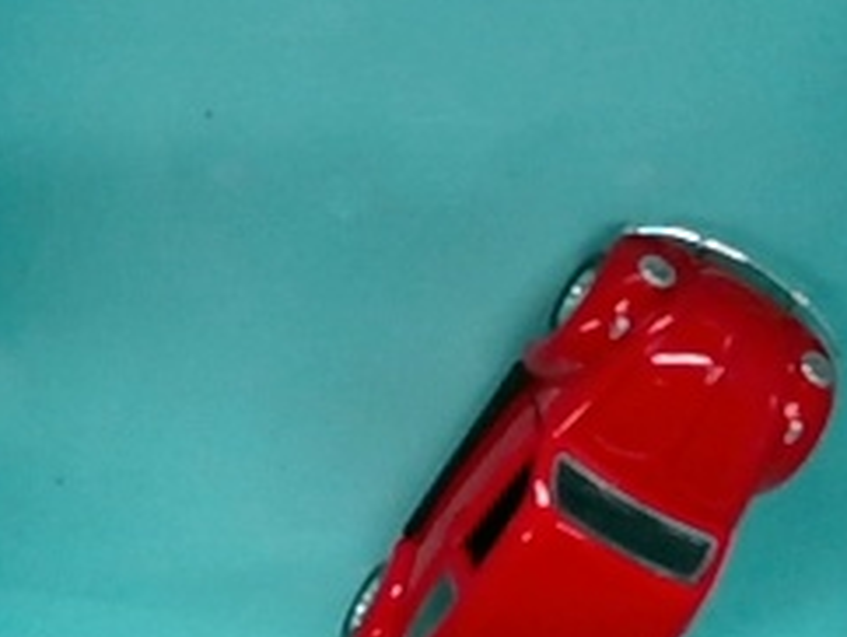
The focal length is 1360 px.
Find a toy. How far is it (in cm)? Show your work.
Position in the image: (593, 519)
Edges: (464, 441), (701, 602)
Apparent span = √((701 − 464)² + (602 − 441)²) = 287 px
Actual span ≈ 4.8 cm
Depth = focal length × actual span / apparent span = 1360 × 4.8 / 287 = 22.7 cm
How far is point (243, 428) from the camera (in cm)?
24.7
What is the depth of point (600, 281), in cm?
22.6
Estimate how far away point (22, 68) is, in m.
0.229
